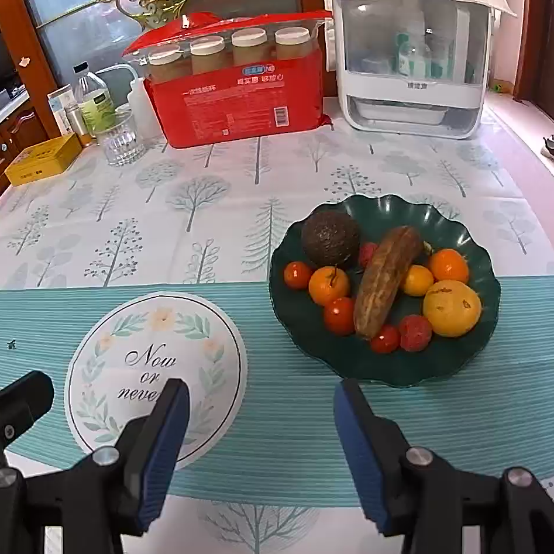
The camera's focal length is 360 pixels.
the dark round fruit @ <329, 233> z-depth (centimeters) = 34
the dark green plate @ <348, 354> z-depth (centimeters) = 31
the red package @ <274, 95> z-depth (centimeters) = 52
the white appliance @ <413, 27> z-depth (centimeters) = 40
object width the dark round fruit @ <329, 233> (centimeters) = 6
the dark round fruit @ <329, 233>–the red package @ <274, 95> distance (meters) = 0.32
